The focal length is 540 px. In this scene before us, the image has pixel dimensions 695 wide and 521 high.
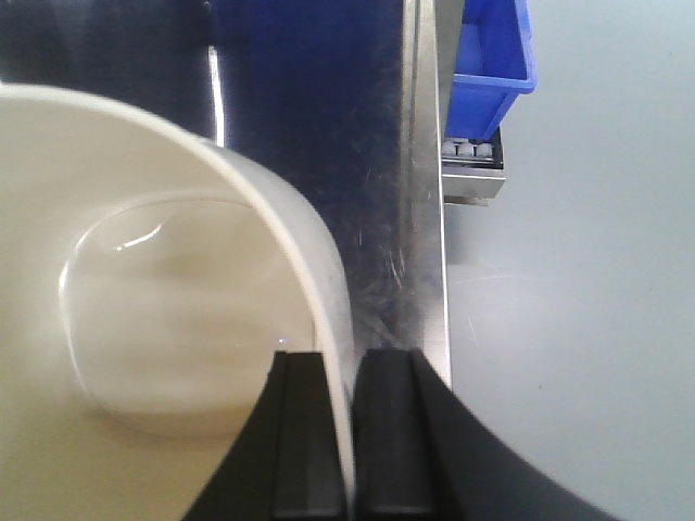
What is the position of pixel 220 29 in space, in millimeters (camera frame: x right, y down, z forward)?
(-98, -166, 422)

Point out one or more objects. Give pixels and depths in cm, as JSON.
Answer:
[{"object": "small blue crate", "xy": [494, 45], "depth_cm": 116.8}, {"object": "white bin", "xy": [164, 282], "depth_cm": 18.3}]

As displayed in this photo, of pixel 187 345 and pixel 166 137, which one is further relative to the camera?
pixel 187 345

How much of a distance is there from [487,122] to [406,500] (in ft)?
3.460

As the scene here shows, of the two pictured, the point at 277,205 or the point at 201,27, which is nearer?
the point at 277,205

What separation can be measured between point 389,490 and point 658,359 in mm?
1132

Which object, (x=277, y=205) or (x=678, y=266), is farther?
(x=678, y=266)

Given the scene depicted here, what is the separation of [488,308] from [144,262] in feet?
3.081

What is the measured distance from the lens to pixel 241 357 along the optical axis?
178mm

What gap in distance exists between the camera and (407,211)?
305mm

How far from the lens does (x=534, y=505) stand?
64 mm

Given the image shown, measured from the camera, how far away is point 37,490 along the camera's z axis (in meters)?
0.152

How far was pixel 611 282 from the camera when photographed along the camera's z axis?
108.5cm

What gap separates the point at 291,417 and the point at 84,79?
395mm

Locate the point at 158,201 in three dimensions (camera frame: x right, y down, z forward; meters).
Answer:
(-0.061, -0.013, 0.175)

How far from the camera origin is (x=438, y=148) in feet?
1.095

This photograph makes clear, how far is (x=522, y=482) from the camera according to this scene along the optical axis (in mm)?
69

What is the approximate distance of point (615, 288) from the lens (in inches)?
42.63
